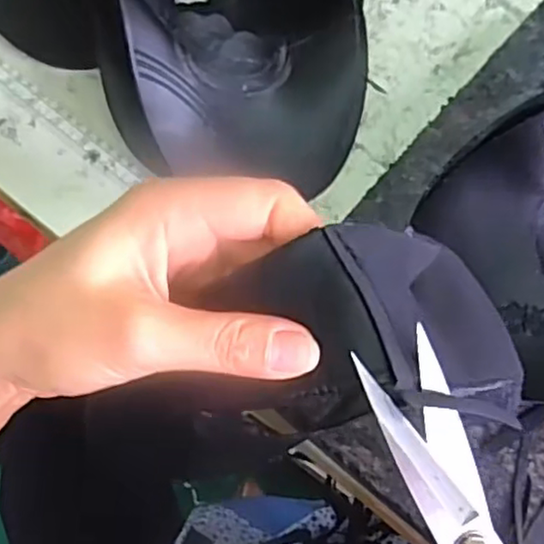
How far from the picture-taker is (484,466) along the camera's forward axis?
36.5 centimetres

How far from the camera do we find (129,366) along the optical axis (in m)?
0.199

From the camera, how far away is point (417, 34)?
0.509 m

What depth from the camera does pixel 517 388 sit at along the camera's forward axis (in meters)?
0.243

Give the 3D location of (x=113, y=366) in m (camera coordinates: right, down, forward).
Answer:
(-0.051, 0.031, 0.198)

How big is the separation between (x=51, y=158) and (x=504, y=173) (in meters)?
0.297

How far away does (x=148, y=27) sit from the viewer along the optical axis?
409mm

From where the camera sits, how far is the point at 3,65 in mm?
486

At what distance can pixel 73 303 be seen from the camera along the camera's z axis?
20.2cm

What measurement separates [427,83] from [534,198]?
0.526ft

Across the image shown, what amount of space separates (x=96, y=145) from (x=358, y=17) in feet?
0.650

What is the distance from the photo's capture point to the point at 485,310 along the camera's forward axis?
25.9cm

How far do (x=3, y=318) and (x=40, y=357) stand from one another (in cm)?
1.8

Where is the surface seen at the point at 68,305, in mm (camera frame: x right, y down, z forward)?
(-66, 12, 202)

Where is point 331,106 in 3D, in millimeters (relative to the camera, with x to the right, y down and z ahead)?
(38, -107, 451)

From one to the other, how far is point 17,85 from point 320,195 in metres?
0.238

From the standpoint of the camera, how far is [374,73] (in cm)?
49.4
